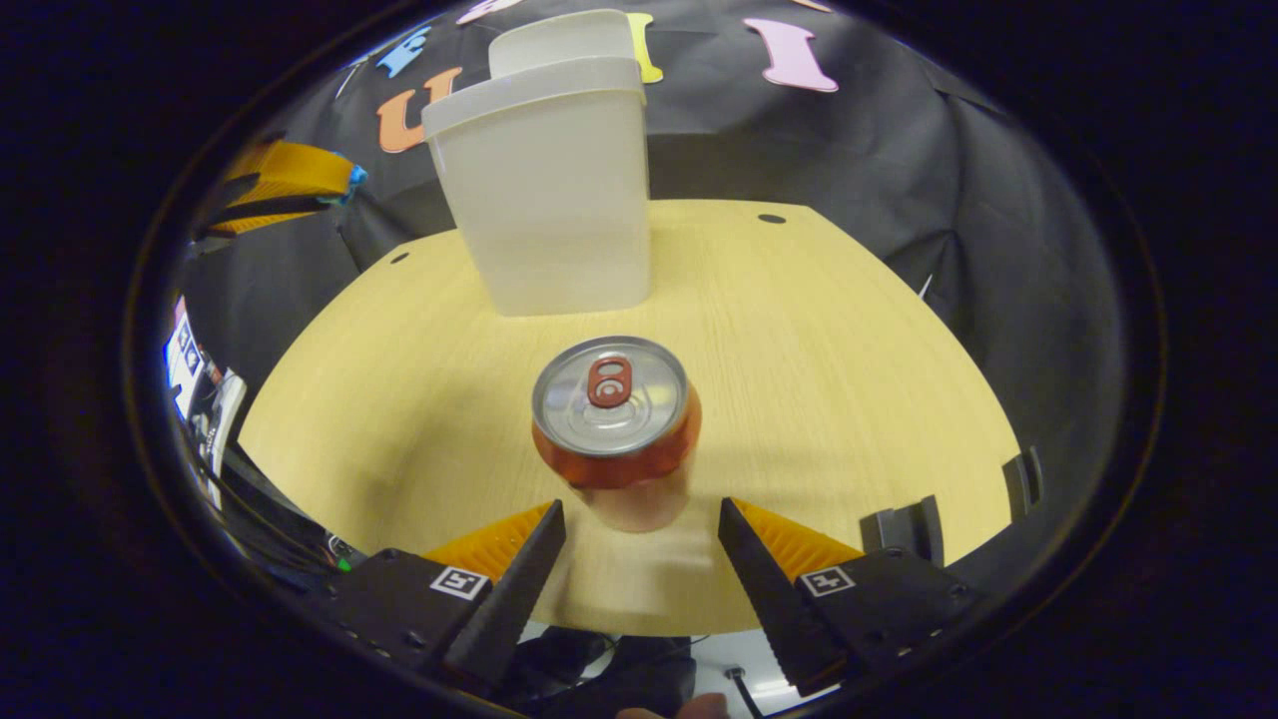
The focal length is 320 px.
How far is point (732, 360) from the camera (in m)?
0.26
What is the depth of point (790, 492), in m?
0.17
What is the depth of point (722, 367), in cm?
25.5
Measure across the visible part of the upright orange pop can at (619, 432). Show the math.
True span ≈ 5.8 cm
Opposite edges: (533, 422), (696, 442)
Span in pixels = sqrt((696 - 533)^2 + (442 - 422)^2) = 164 px
